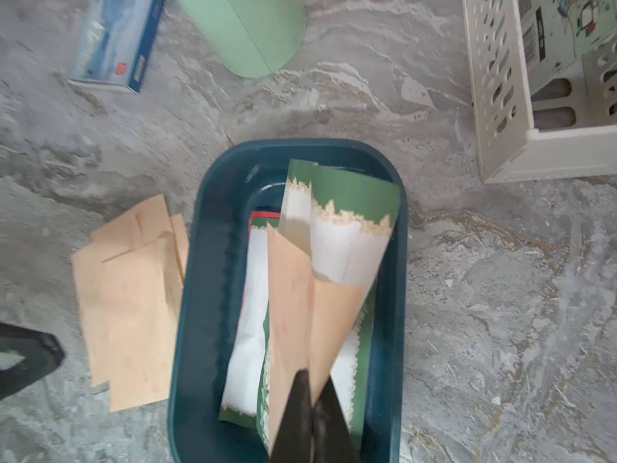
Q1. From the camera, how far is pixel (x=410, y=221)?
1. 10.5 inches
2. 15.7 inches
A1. 1.

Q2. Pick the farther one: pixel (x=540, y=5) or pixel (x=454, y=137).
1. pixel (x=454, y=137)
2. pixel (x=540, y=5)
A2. 1.

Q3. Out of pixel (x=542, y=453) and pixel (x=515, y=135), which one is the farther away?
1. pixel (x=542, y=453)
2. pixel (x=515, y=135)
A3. 1.

